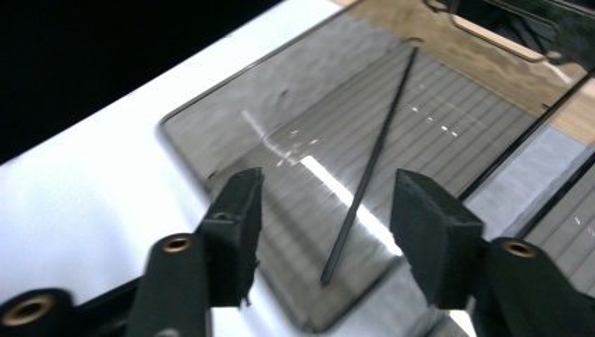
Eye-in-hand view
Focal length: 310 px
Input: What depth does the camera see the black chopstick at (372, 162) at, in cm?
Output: 24.6 centimetres
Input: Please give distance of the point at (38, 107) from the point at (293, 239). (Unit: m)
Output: 0.404 metres
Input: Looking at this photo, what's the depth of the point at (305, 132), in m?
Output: 0.271 metres
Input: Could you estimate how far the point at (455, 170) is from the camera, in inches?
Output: 9.2 inches
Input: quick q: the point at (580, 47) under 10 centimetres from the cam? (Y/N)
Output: N
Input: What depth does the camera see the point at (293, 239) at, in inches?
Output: 8.8 inches
